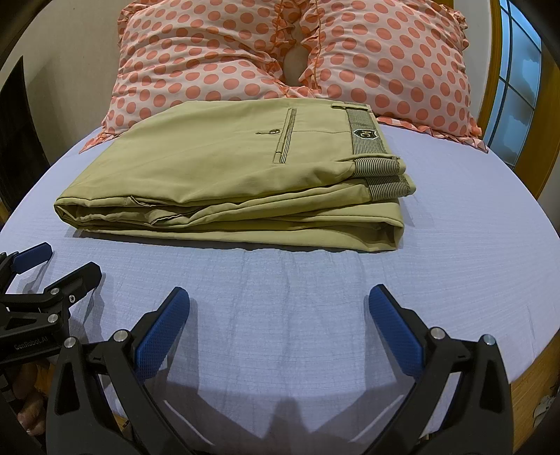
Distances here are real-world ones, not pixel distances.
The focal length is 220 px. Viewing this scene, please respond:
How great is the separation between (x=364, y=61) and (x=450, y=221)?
30.8cm

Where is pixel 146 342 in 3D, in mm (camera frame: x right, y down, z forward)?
(-49, 42, 60)

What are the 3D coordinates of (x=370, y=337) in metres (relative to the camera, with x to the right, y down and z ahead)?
(0.049, 0.059, 0.098)

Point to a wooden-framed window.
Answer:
(515, 91)

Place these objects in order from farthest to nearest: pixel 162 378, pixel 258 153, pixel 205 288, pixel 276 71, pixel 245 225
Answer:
1. pixel 276 71
2. pixel 258 153
3. pixel 245 225
4. pixel 205 288
5. pixel 162 378

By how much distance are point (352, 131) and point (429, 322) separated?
18.5 cm

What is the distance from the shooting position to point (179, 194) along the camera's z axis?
0.137 m

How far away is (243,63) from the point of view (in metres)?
0.344

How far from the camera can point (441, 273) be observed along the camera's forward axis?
0.122 metres

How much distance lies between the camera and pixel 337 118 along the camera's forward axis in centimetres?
22.0

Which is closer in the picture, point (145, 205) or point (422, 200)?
point (145, 205)

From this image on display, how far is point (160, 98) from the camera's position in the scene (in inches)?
12.40

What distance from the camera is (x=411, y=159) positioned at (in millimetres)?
230

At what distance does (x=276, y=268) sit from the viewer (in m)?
0.129

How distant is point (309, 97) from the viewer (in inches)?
13.73

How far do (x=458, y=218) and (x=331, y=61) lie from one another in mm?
342

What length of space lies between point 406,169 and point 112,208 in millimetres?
294

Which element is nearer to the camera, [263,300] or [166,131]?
[263,300]
